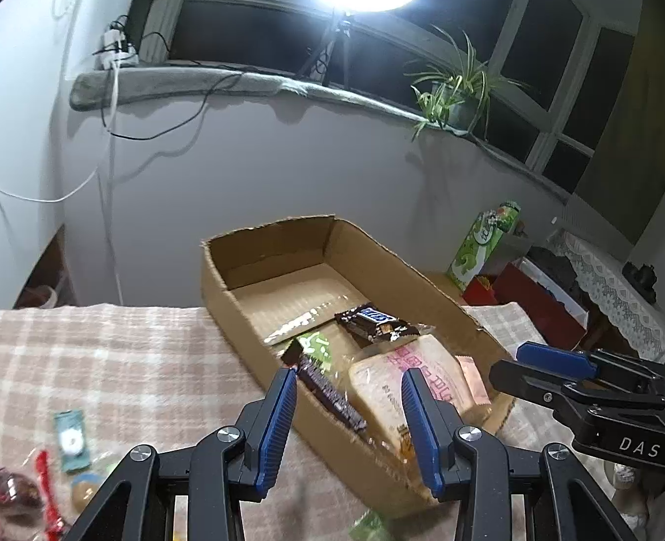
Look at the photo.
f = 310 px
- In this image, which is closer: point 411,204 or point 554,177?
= point 411,204
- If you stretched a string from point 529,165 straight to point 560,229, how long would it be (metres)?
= 1.049
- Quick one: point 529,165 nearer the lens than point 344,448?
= No.
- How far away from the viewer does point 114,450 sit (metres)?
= 0.137
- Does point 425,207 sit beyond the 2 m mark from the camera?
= No.
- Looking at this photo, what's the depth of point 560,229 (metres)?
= 0.997
